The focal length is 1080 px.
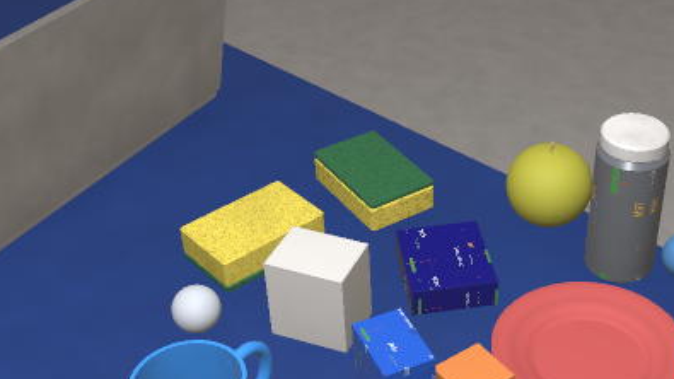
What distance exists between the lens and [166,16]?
1.070m

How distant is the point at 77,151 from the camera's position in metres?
1.050

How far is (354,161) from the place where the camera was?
105.2 centimetres

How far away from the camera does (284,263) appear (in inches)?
33.94

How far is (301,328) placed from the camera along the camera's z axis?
2.920ft

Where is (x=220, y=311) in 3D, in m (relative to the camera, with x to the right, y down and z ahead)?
(-0.097, 0.104, 0.936)

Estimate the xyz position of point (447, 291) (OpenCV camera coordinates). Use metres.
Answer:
(0.093, 0.085, 0.903)

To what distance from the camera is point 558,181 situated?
0.955 metres

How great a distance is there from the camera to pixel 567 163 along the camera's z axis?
0.963 metres

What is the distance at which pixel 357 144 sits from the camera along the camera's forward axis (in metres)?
1.076

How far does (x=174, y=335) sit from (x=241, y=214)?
132mm
